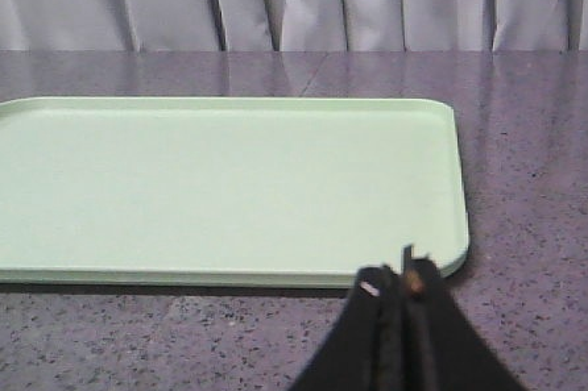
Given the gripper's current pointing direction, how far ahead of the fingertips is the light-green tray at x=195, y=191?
Along the tool axis, the light-green tray at x=195, y=191 sits beyond the tool tip by 262 millimeters.
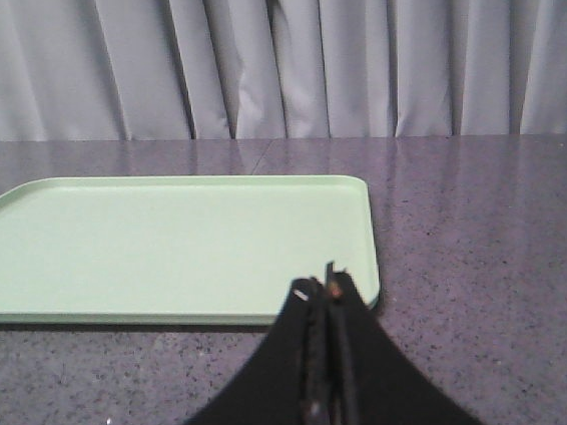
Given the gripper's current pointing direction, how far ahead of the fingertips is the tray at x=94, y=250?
Along the tool axis, the tray at x=94, y=250 sits beyond the tool tip by 262 millimeters.
